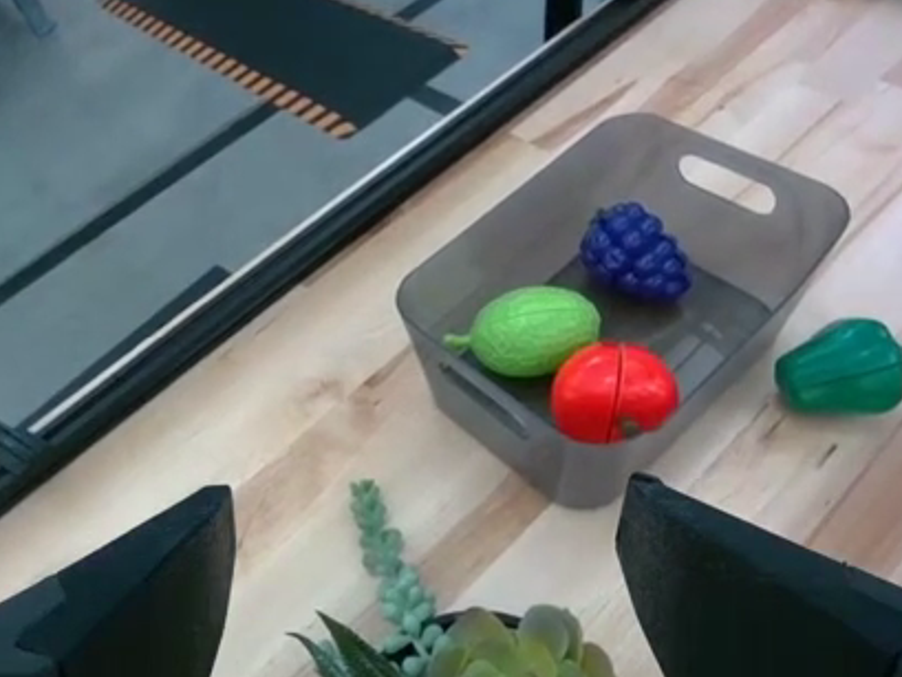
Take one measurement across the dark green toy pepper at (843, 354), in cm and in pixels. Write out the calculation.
True size ≈ 4.6 cm
Opposite edges: (843, 320), (843, 415)
Size in pixels = 415 - 320 = 95 px
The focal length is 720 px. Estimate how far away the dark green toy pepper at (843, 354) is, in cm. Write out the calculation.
Distance from the camera = focal length * true size / size in pixels = 720 * 4.6 / 95 = 34.9 cm
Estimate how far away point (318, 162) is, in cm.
193.9
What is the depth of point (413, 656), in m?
0.27
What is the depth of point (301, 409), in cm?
42.9
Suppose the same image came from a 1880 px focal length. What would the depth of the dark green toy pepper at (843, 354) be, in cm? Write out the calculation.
Distance from the camera = focal length * true size / size in pixels = 1880 * 4.6 / 95 = 91.0 cm
